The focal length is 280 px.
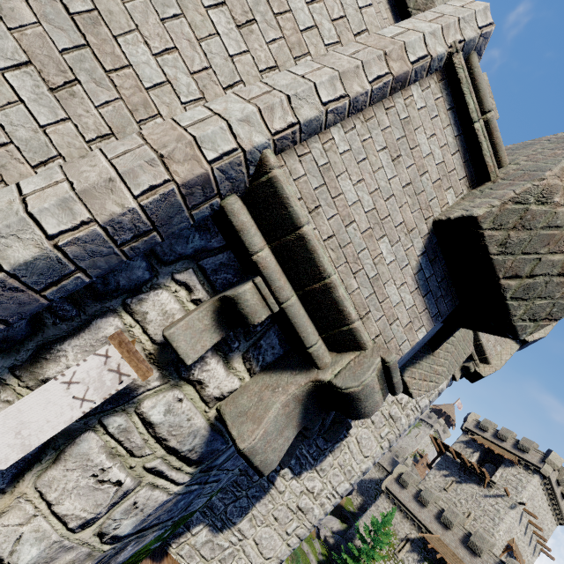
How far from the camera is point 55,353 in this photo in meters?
2.02

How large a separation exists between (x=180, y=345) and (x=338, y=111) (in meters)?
2.16

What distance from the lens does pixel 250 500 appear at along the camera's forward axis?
7.02 meters

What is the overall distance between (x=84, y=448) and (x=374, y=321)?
2.53m

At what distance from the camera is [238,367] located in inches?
100

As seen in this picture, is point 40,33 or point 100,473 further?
point 100,473

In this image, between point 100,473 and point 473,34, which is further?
point 473,34

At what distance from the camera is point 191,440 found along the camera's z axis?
2.46 meters

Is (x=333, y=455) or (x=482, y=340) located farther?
(x=482, y=340)

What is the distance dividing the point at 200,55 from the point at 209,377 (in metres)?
2.63

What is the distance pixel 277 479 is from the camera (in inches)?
286

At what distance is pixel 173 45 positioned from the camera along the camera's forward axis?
7.06 ft

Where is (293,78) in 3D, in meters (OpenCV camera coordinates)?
(0.09, -1.49, 2.07)

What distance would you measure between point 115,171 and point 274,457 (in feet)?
7.78

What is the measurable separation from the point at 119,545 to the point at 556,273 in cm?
466

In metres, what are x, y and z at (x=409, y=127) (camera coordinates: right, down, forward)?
(1.14, -1.38, 2.52)

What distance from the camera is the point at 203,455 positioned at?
2613 millimetres

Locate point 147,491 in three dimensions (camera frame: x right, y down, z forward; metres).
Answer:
(-1.15, 1.79, 2.41)

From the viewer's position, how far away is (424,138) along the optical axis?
261cm

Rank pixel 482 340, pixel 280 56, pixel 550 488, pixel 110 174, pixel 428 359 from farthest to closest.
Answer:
pixel 550 488 > pixel 482 340 > pixel 428 359 > pixel 280 56 > pixel 110 174

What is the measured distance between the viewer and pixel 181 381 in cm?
236

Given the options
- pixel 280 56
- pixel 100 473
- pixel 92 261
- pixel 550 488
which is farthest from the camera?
pixel 550 488

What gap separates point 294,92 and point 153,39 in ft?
3.80
